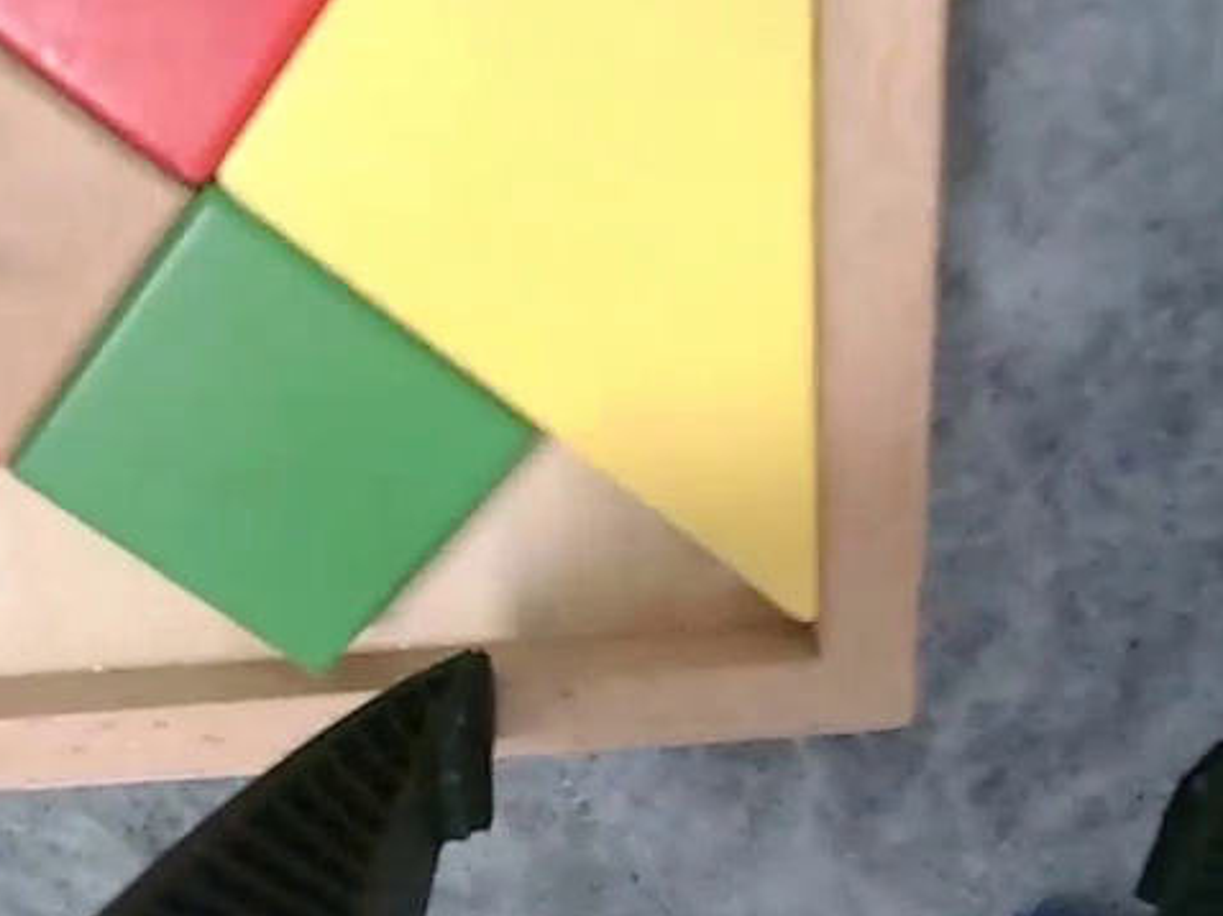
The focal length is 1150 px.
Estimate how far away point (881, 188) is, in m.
0.10
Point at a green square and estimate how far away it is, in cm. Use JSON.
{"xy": [267, 423], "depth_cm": 11.1}
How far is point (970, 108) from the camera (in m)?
0.10
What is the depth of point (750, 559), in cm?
11.7
